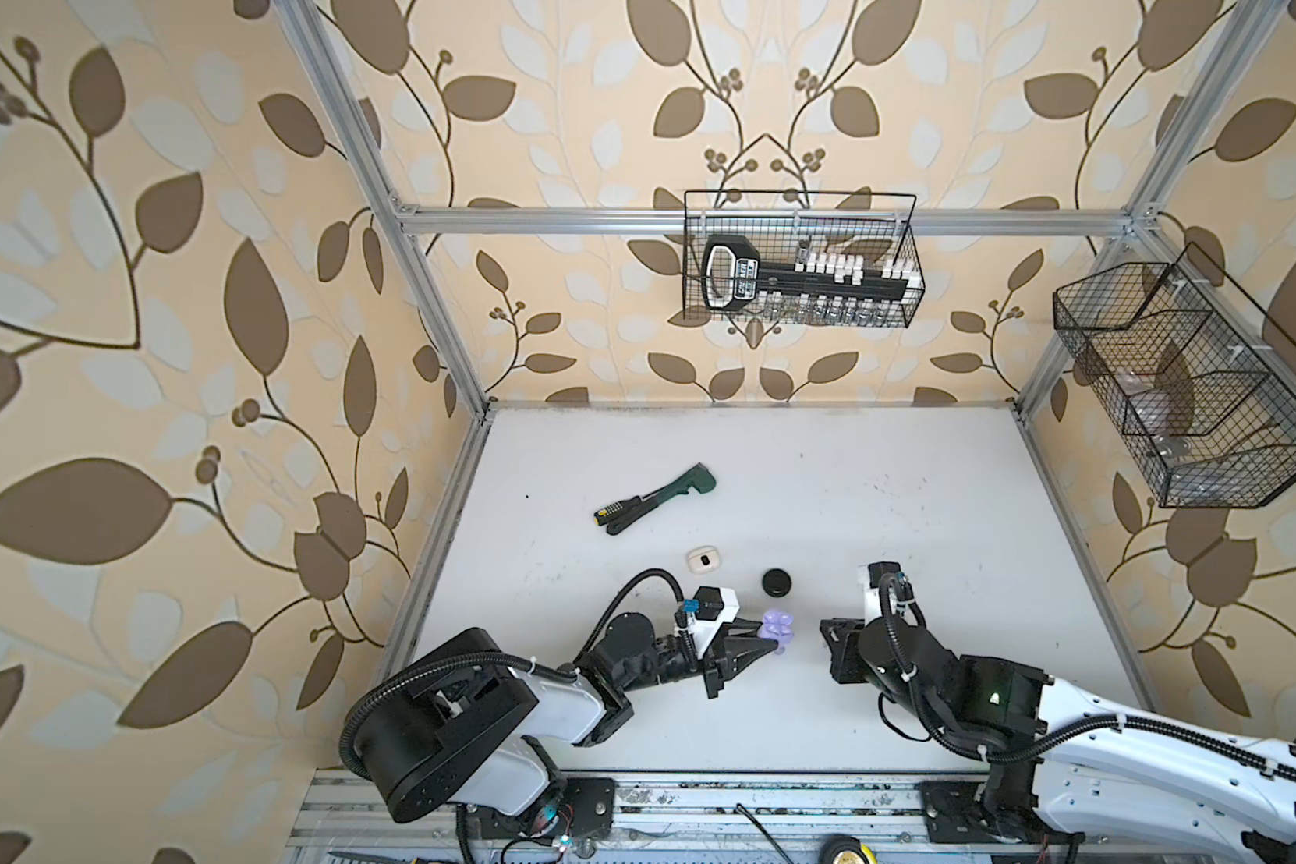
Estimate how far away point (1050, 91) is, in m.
0.801
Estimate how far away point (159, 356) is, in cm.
56.3
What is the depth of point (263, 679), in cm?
69.4
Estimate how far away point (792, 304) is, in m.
0.879
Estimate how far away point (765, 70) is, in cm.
78.5
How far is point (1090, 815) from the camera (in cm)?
58.3
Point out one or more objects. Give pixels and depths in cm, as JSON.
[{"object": "cream earbud charging case", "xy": [705, 558], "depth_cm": 96.5}, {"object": "black round charging case", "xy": [775, 583], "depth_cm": 95.0}, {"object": "aluminium base rail", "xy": [607, 833], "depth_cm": 73.0}, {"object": "black wire basket with tools", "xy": [805, 258], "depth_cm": 82.3}, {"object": "black socket set holder", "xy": [734, 278], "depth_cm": 85.6}, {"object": "aluminium frame post", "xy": [303, 16], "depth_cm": 72.3}]
